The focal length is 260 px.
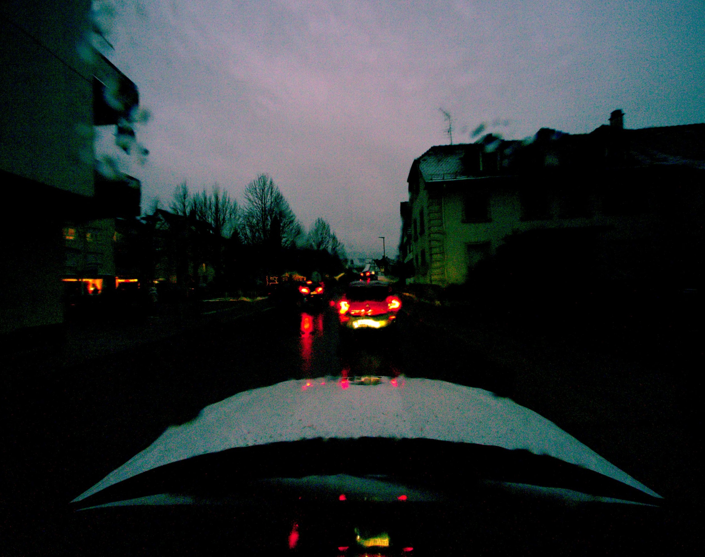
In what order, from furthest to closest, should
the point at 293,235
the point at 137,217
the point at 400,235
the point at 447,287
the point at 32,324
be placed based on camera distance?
1. the point at 400,235
2. the point at 293,235
3. the point at 447,287
4. the point at 137,217
5. the point at 32,324

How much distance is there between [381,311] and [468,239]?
10027 mm

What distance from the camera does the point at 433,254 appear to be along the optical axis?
47.6 ft

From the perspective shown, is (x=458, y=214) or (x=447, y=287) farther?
(x=458, y=214)

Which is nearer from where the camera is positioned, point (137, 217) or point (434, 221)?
point (137, 217)

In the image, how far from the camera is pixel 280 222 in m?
26.8

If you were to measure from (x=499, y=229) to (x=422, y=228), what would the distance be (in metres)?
4.82

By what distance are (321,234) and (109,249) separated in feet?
91.1

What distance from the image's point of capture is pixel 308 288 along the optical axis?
14.1 meters

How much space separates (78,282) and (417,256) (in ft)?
58.6

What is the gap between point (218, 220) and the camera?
11037 millimetres

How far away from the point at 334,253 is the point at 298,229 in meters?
20.5

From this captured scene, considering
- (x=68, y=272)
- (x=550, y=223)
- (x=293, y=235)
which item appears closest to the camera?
(x=68, y=272)

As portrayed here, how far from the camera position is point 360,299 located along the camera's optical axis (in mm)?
6513

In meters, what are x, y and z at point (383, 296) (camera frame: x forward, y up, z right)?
(6.51, -0.47, 0.63)

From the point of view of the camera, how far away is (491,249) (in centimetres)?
1427

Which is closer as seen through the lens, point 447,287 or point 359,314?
point 359,314

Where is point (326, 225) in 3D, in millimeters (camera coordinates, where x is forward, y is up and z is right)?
(46233, 8945, -5395)

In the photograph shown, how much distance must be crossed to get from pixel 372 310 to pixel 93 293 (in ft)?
45.1

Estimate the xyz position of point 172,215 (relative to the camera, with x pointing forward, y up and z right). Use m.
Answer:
(10.52, 2.43, -7.38)

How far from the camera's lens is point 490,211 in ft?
46.8

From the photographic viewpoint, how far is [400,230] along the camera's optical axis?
2960 centimetres

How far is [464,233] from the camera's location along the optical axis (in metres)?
14.4
